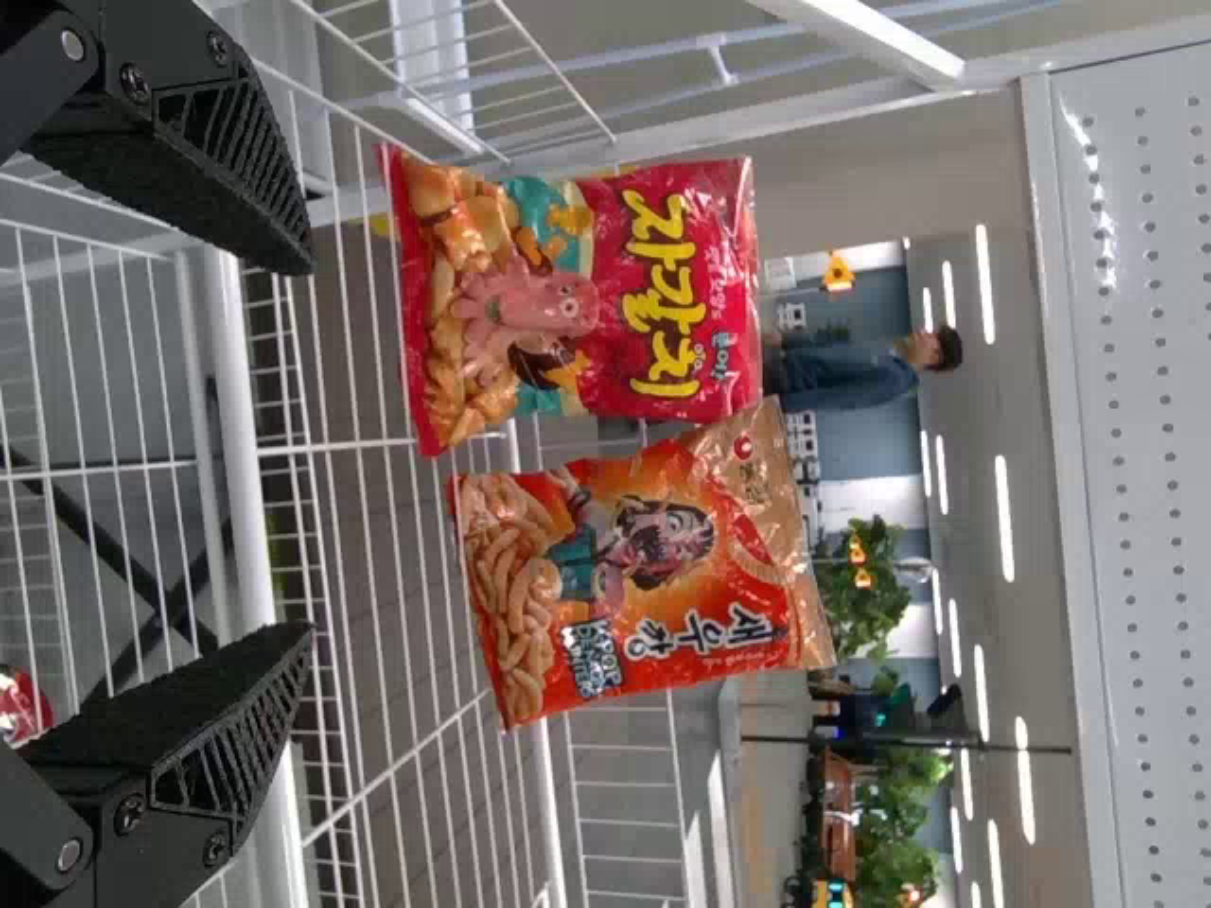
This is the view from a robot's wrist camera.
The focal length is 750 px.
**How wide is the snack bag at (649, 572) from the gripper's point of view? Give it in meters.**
0.146 m

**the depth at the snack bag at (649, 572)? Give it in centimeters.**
44.3 cm

